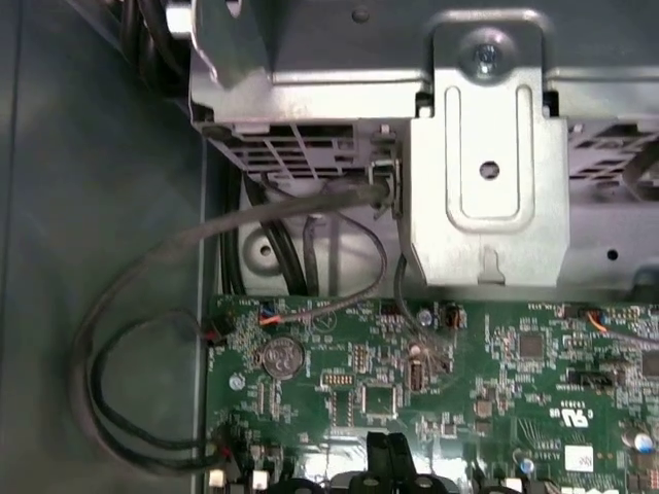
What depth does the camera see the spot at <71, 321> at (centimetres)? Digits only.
11
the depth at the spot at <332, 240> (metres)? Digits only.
0.23
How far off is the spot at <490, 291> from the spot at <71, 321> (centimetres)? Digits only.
18
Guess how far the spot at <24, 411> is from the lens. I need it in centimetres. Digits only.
10
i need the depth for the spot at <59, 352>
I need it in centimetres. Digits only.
11
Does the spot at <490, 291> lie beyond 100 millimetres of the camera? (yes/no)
Yes
